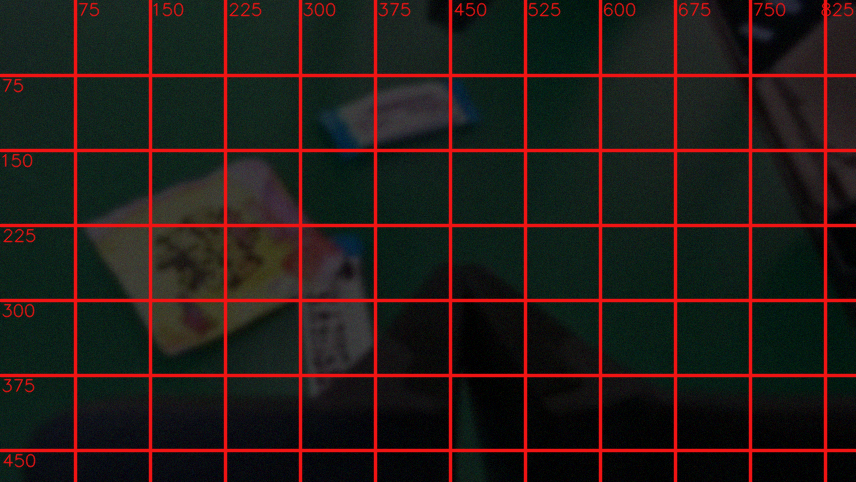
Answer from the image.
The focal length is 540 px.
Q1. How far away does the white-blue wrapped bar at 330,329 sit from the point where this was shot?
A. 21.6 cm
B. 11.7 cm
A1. A.

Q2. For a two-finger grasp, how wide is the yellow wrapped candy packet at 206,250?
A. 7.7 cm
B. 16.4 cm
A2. A.

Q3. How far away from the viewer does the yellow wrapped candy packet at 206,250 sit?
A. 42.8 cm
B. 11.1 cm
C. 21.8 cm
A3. C.

